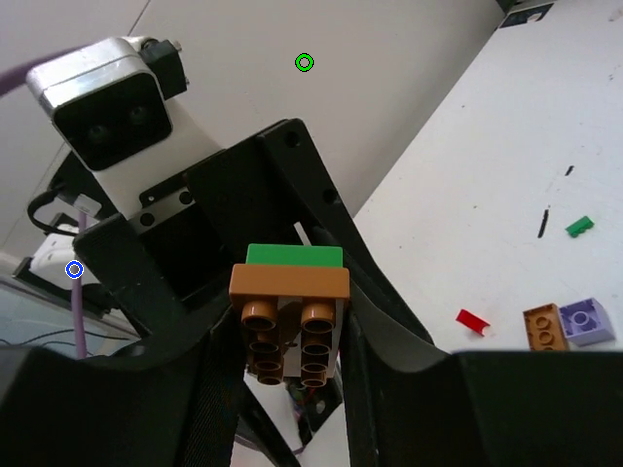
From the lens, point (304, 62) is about 30 inches away.
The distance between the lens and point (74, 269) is 16 inches.
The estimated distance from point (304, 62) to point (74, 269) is 23 inches.
